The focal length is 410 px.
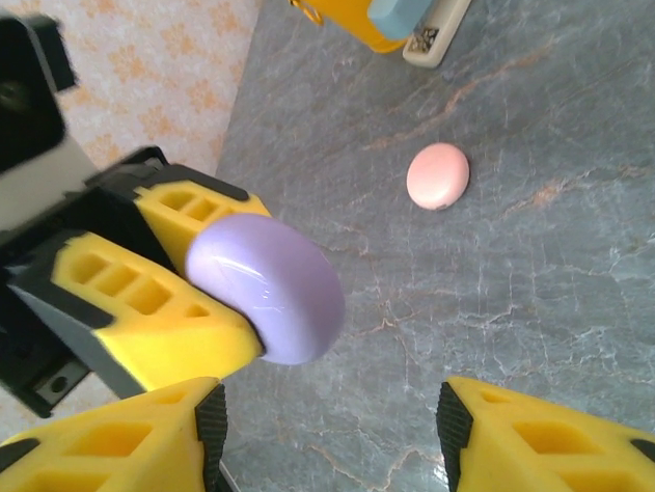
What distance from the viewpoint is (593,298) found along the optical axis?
218mm

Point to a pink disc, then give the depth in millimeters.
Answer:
[438, 175], 289 millimeters

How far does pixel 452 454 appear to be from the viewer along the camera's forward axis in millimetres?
85

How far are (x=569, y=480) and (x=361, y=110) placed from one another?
0.386 metres

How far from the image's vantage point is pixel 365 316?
1.138 feet

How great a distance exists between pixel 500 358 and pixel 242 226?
20.7 cm

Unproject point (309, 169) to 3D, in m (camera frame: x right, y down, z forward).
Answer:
(-0.020, -0.086, 0.457)

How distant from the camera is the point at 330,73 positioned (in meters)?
0.462

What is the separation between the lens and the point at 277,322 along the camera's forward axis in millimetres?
107

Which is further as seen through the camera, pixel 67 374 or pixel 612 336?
pixel 612 336

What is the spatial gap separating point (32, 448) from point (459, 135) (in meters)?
0.308

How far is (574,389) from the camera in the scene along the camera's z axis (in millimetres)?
217

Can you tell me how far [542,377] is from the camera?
23.0 centimetres

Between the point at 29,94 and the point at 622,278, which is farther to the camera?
the point at 622,278

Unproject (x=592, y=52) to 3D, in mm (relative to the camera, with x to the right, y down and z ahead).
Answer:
(161, -118, 242)

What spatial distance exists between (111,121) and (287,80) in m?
0.307

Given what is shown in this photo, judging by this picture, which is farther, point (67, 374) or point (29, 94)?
point (67, 374)

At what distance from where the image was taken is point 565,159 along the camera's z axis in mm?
243
